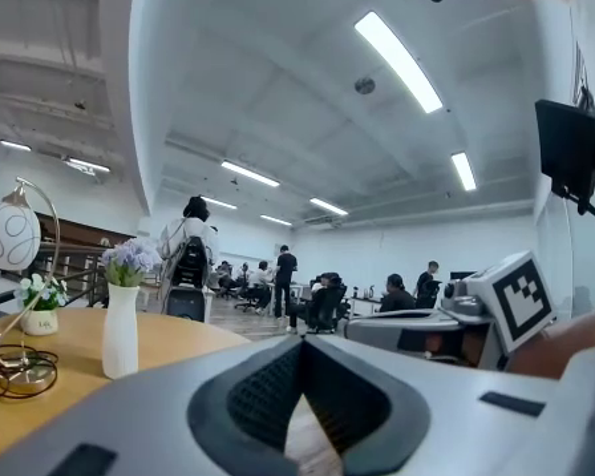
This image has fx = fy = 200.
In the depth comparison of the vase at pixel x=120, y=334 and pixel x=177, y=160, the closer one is the vase at pixel x=120, y=334.
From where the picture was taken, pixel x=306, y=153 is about 3.81 m away.
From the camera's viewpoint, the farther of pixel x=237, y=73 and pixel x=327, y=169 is pixel x=327, y=169.
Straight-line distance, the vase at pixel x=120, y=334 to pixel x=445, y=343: 0.57 m.
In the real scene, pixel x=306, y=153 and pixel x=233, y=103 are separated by 1.68 m, point to point.
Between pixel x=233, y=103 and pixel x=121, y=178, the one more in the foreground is pixel x=233, y=103.
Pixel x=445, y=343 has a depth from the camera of 0.15 m.
